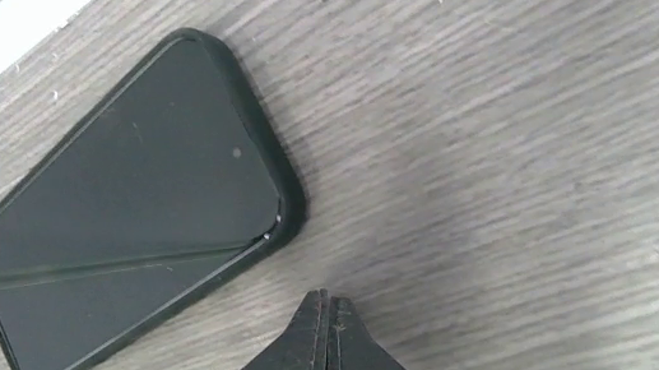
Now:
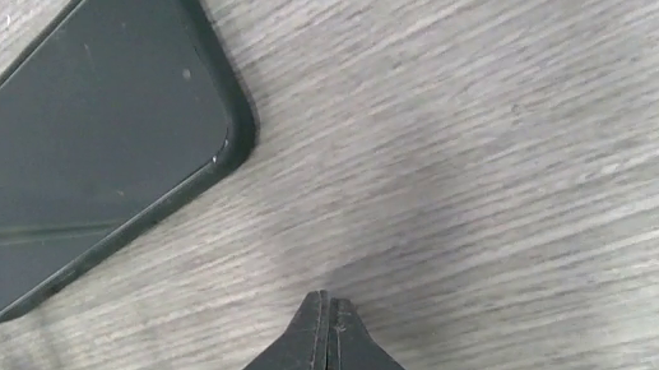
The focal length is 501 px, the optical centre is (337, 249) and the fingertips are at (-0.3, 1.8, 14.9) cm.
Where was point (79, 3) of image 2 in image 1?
[129, 82]
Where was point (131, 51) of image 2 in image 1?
[180, 129]
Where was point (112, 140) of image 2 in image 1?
[161, 216]
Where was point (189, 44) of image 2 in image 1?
[238, 122]
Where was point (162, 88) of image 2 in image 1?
[212, 166]
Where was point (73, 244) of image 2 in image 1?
[120, 317]
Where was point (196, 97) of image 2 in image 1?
[246, 174]
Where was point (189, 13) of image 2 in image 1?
[237, 92]
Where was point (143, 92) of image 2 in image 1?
[192, 169]
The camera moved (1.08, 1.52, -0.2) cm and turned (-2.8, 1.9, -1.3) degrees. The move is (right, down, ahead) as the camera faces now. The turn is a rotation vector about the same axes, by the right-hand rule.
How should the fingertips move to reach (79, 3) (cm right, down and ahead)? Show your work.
Same point in image 1: (129, 82)
Lens distortion: small
Corrected for the turn = (129, 82) rotated by (2.8, -1.9, 1.3) degrees = (110, 47)
Parallax in y = 47 − 3 = 44 px
Pixels from centre = 47 − 249 = -202 px
Depth = (focal length × move down − pixels from centre × move ahead) ÷ parallax = (501 × 1.52 − (-202) × (-0.2)) ÷ 44 = (761.52 − 40.4) ÷ 44 = 721.12 ÷ 44 = 16.4 cm
Right of the camera ≈ -8.6 cm
Down from the camera ≈ -8.2 cm
Offset = (right, down, depth) − fingertips = (-8.6, -8.2, 16.4) − (-0.3, 1.8, 14.9) = (-8.3, -10.0, 1.5) cm
Would closing now pinch that exact spot? no
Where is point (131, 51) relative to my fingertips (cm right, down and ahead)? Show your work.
Same point in image 1: (180, 129)
Lens distortion: small
Corrected for the turn = (180, 129) rotated by (2.8, -1.9, 1.3) degrees = (162, 97)
Parallax in y = 97 − 51 = 46 px
Pixels from centre = 97 − 249 = -152 px
Depth = (focal length × move down − pixels from centre × move ahead) ÷ parallax = (501 × 1.52 − (-152) × (-0.2)) ÷ 46 = (761.52 − 30.4) ÷ 46 = 731.12 ÷ 46 = 15.9 cm
Right of the camera = (x − centre x) × depth ÷ focal length = (131 − 337) × 15.9 ÷ 501 = -6.5 cm
Down from the camera = (y − centre y) × depth ÷ focal length = (51 − 249) × 15.9 ÷ 501 = -6.3 cm
Offset = (right, down, depth) − fingertips = (-6.5, -6.3, 15.9) − (-0.3, 1.8, 14.9) = (-6.2, -8.1, 1.0) cm
Would closing now pinch that exact spot? no
